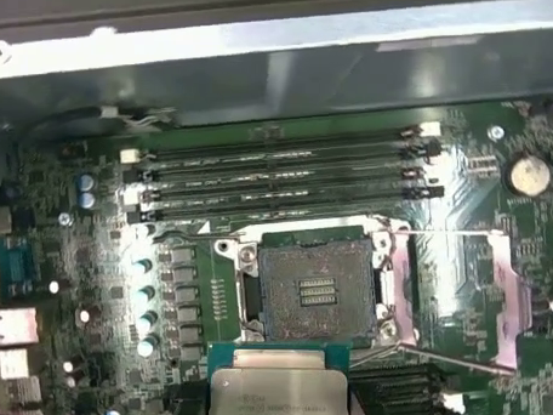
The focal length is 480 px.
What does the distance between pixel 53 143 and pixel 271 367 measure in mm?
175

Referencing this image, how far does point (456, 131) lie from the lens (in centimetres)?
25.7

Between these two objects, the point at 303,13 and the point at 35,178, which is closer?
the point at 303,13

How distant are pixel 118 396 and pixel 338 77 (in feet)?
0.656

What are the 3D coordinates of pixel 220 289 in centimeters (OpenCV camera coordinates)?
(-3.0, 4.4, 25.4)

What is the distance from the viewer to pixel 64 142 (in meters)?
0.248

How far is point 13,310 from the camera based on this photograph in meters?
0.221

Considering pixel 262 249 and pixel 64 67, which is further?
pixel 262 249

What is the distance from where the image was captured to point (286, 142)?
0.251 m

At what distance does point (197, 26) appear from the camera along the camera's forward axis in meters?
0.102

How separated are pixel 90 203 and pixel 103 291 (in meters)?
0.048

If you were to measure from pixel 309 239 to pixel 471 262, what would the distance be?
87 millimetres

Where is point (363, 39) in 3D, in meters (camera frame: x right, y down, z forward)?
(0.018, -0.036, 0.104)

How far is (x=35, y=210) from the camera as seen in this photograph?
9.83 inches

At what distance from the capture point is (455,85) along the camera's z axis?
221 mm

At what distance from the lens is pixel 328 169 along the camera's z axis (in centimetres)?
25.4

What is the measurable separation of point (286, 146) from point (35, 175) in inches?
5.30

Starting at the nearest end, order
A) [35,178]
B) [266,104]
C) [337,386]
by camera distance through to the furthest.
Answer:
[337,386], [266,104], [35,178]

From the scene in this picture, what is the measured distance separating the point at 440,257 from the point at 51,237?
208 millimetres

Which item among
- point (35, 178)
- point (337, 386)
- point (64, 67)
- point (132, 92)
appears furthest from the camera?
point (35, 178)

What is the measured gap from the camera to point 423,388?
255mm

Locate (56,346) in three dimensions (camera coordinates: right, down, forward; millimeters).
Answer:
(-119, 75, 251)

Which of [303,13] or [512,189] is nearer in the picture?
[303,13]
